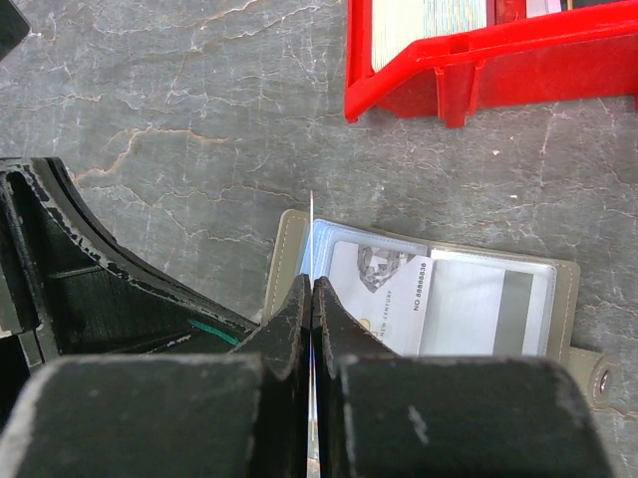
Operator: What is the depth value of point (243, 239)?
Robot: 0.253 metres
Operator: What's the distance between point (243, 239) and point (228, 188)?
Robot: 0.036 metres
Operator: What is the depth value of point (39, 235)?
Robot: 0.122 metres
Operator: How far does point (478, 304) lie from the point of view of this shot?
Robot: 0.206 metres
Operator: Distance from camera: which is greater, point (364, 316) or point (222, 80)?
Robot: point (222, 80)
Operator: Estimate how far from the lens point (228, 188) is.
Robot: 0.260 metres
